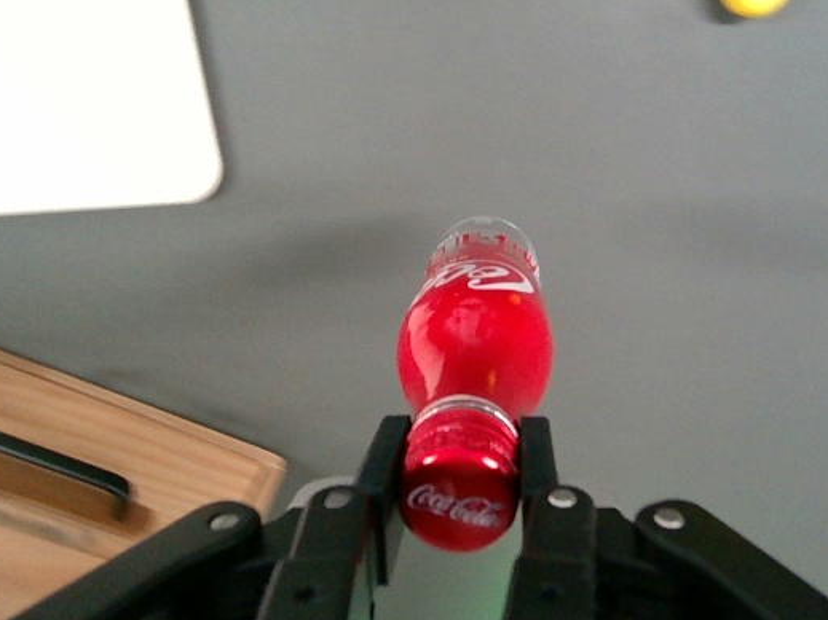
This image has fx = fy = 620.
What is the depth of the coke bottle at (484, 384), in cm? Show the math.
True size ≈ 4.0 cm
Opposite edges: (402, 384), (546, 384)
Size in pixels = 546 - 402 = 144 px
Distance from the camera = focal length × true size / size in pixels = 620 × 4.0 / 144 = 17.2 cm
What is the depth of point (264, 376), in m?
0.588
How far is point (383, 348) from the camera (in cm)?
58.5
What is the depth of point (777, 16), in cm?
50.5
